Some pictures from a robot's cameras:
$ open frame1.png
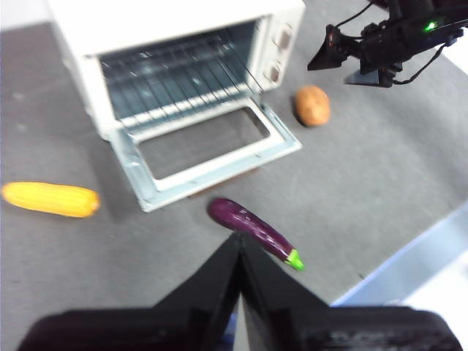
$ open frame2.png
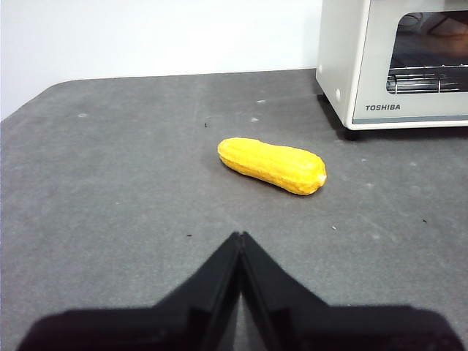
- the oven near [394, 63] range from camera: 375 mm
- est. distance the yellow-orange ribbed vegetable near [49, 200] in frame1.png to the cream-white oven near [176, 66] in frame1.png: 346 mm
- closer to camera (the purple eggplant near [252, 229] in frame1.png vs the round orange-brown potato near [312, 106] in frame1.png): the purple eggplant
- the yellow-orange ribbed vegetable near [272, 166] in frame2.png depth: 343 mm
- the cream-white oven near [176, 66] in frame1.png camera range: 664 mm
